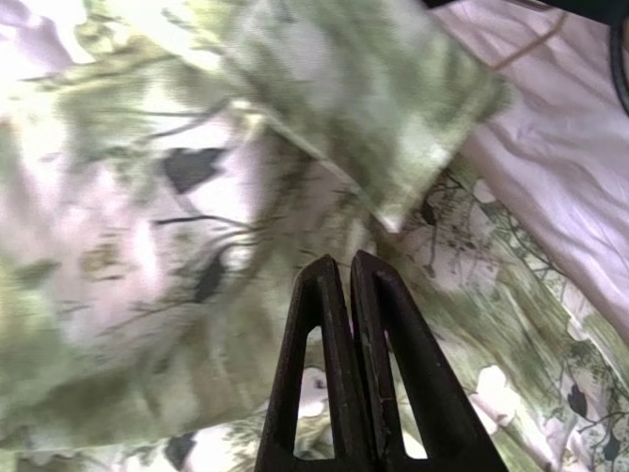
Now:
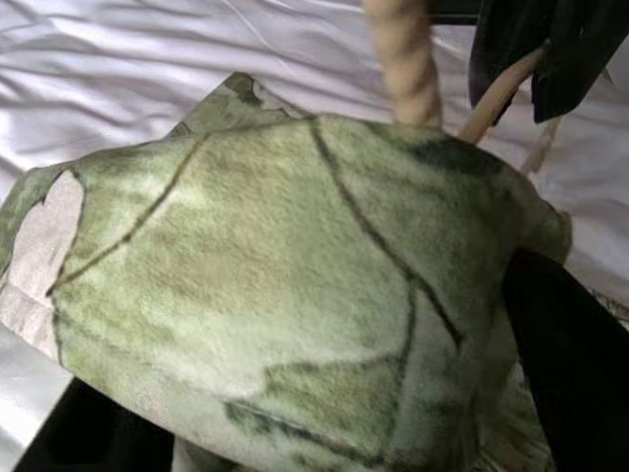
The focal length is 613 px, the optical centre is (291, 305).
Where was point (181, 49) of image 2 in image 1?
out of view
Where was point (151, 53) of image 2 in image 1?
out of view
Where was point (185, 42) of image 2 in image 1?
out of view
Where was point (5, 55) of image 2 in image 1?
out of view
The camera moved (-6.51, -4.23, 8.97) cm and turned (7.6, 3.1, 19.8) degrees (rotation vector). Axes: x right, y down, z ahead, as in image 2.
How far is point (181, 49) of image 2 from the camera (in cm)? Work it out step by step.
Match in image 1: out of view, so can't triangulate
Depth: about 44.8 cm
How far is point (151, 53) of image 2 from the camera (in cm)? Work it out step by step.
Match in image 1: out of view, so can't triangulate
Depth: about 44.1 cm
